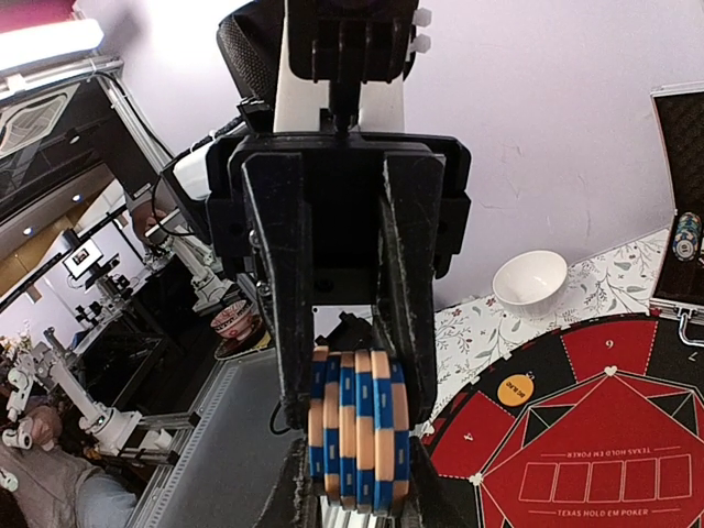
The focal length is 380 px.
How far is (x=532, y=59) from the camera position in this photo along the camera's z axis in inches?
18.26

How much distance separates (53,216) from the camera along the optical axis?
3126 mm

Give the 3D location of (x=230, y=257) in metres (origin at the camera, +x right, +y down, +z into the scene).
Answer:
(-0.051, -0.002, 0.150)

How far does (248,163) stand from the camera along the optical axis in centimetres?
11.0

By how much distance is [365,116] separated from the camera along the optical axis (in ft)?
0.44

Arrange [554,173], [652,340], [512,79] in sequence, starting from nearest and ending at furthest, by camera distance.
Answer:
[652,340], [512,79], [554,173]

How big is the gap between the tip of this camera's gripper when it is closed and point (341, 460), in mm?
29

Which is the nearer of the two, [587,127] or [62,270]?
[587,127]

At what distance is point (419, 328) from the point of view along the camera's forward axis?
0.09 metres

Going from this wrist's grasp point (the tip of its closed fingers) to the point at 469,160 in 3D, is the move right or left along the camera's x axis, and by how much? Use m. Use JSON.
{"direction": "right", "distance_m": 0.044}

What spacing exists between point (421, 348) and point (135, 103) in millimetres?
769

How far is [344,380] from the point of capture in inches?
3.14

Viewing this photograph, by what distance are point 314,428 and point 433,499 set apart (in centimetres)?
2.9

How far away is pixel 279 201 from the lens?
10.1 centimetres

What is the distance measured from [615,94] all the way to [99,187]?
4918mm

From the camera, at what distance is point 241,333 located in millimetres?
937

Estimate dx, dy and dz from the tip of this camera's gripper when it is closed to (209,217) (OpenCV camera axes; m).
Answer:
(-0.056, -0.069, 0.040)

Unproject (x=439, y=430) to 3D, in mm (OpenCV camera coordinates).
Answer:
(113, 222, 451)

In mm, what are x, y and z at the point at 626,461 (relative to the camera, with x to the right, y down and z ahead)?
(279, 204, 274)

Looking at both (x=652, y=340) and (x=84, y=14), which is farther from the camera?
(x=84, y=14)

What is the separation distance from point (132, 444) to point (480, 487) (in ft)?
2.92

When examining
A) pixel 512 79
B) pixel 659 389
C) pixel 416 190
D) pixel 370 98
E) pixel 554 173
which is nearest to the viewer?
pixel 416 190

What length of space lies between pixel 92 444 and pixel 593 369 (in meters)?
1.23

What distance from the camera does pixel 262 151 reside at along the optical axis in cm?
11.5

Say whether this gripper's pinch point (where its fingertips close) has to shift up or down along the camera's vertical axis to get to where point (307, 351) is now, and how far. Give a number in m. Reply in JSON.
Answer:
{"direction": "up", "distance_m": 0.033}

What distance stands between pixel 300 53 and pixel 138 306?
3.76 metres

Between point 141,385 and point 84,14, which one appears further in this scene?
point 141,385
